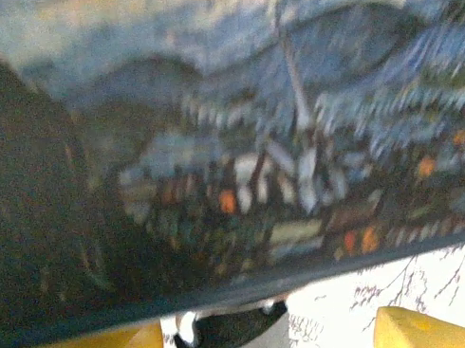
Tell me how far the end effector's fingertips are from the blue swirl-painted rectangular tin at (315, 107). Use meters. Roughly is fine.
Around 0.06 m.

